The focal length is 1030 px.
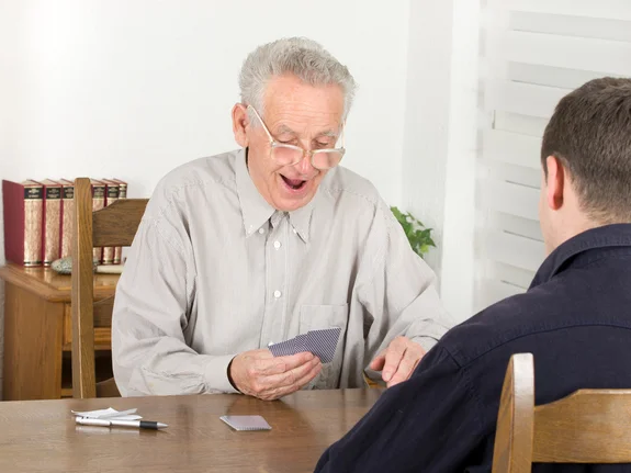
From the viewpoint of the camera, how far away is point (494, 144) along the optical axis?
4.06m

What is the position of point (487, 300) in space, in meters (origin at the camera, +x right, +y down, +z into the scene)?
(0.71, 0.26, 4.21)

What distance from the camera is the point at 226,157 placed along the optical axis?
2.64m

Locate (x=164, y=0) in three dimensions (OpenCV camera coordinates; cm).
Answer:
(-62, -96, 419)

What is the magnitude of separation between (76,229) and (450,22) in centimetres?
217

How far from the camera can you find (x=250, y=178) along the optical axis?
8.39 feet

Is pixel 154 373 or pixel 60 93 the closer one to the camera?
pixel 154 373

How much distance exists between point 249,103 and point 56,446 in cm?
102

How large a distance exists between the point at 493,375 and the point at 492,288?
9.56 ft

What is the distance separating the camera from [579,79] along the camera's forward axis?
143 inches

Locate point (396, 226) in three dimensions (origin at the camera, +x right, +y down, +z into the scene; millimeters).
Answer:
(212, -26, 2683)

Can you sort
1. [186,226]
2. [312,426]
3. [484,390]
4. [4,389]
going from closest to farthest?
1. [484,390]
2. [312,426]
3. [186,226]
4. [4,389]

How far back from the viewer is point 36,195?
3874 millimetres

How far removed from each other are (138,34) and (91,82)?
0.91 feet

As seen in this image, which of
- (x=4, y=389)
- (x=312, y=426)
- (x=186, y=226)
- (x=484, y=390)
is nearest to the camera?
(x=484, y=390)

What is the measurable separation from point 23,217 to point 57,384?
2.16 ft

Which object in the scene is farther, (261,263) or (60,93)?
(60,93)

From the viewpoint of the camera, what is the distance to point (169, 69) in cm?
423

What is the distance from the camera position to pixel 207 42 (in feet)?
14.1

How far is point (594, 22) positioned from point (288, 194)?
163 centimetres

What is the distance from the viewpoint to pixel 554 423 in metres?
1.15

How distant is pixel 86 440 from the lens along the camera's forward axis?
1.83 meters

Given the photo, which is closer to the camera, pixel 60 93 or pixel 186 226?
pixel 186 226
